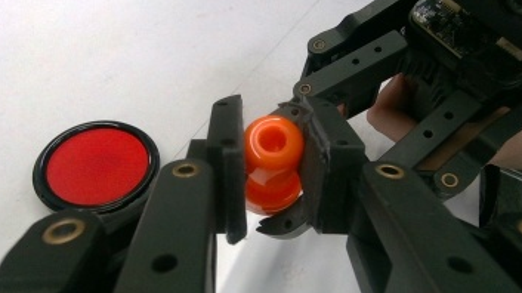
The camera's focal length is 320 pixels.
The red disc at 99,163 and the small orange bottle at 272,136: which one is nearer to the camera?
the small orange bottle
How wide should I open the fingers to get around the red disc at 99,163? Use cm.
5.5 centimeters
